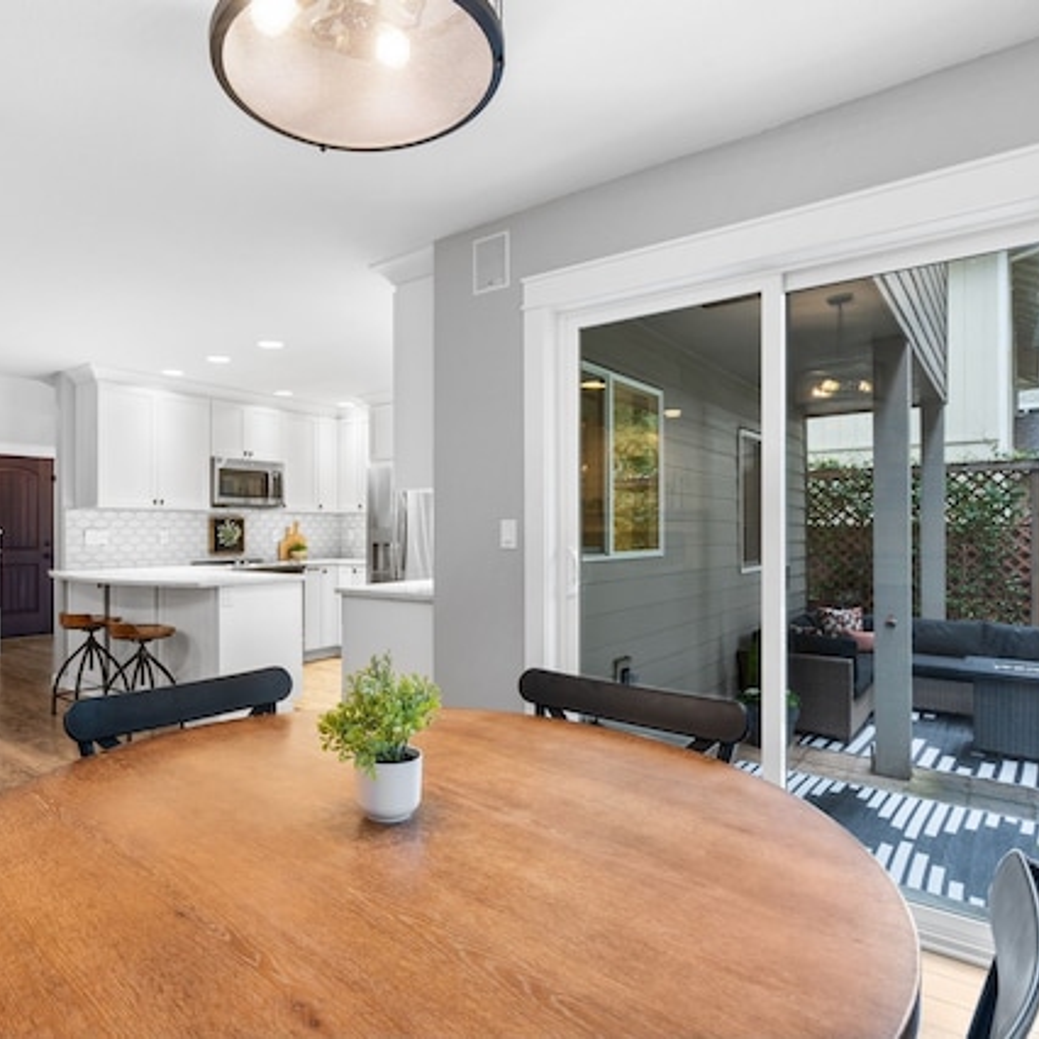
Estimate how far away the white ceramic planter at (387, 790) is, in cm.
115.4
